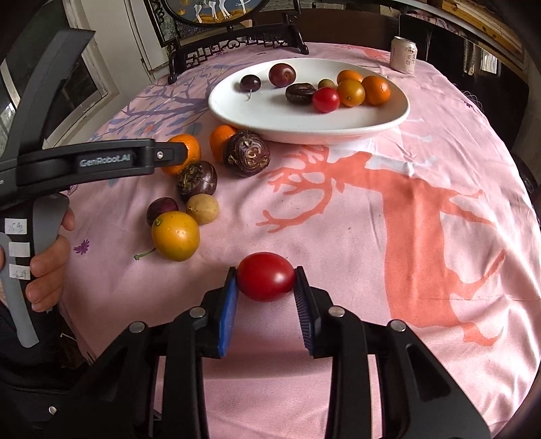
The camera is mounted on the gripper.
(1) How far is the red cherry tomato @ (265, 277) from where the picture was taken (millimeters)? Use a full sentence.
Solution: In camera coordinates, the red cherry tomato @ (265, 277) has a depth of 104 mm.
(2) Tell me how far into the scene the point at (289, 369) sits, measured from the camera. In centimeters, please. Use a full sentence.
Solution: In this image, the depth of the point at (289, 369) is roughly 9.6 cm.
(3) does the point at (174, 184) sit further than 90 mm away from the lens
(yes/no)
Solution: Yes.
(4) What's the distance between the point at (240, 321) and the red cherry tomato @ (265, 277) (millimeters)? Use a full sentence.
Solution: The straight-line distance between the point at (240, 321) and the red cherry tomato @ (265, 277) is 41 mm.
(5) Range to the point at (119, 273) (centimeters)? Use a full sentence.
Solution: The point at (119, 273) appears at a camera distance of 14.6 cm.
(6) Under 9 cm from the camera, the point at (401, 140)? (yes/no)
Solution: No.
